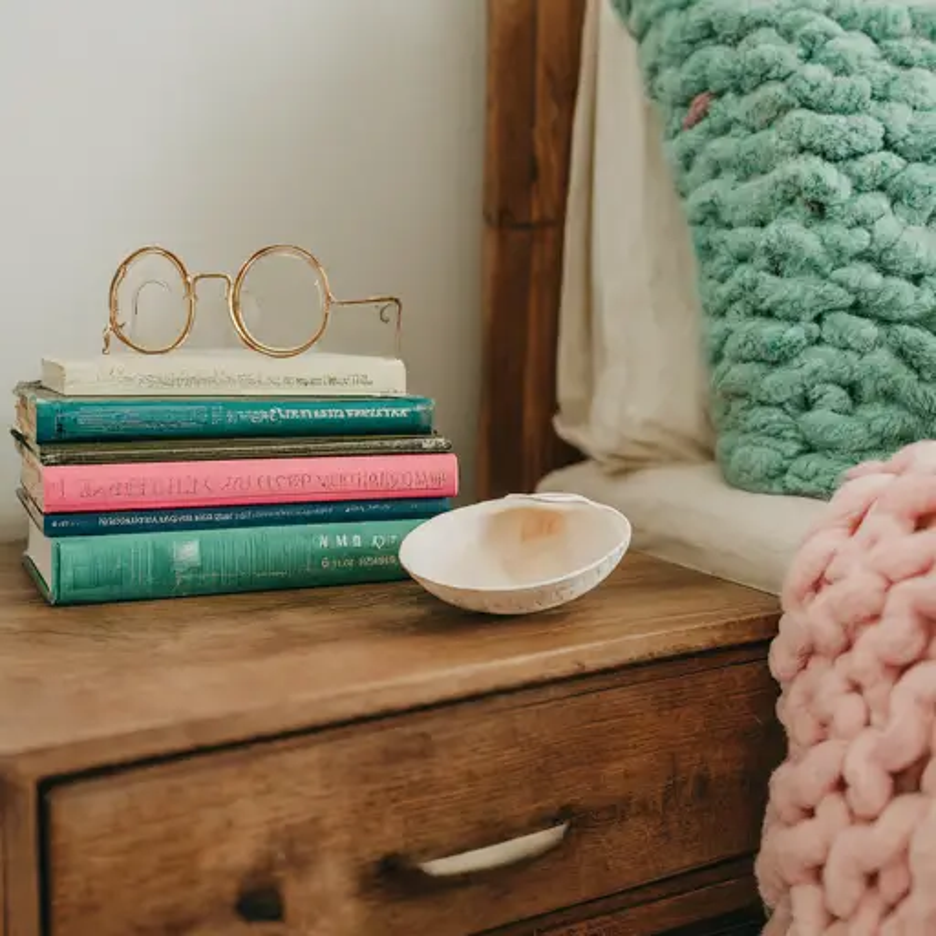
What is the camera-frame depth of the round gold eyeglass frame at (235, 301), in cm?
81.6
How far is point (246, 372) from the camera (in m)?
0.788
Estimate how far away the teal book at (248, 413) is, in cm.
77.1
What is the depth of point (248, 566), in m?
0.751
